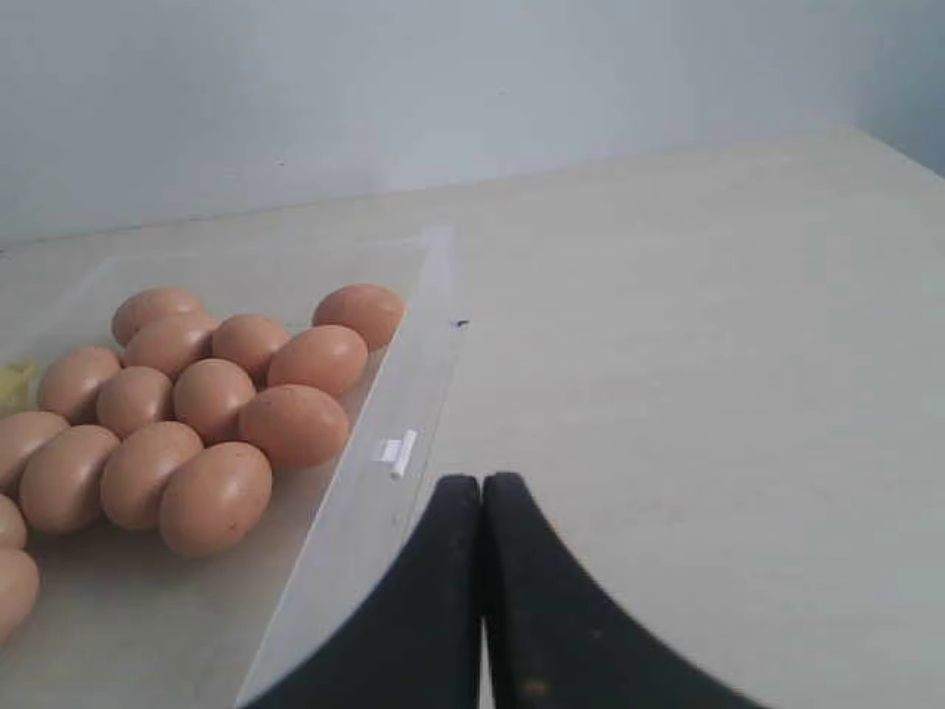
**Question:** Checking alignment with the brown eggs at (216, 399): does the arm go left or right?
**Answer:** Left.

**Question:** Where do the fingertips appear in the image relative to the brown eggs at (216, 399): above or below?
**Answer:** Below.

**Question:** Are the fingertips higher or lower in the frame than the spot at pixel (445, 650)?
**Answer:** Higher.

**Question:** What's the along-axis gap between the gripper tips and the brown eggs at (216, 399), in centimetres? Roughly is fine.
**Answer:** Approx. 24 cm.

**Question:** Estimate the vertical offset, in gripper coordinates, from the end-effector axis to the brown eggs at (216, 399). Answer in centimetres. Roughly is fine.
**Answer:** Down by 9 cm.

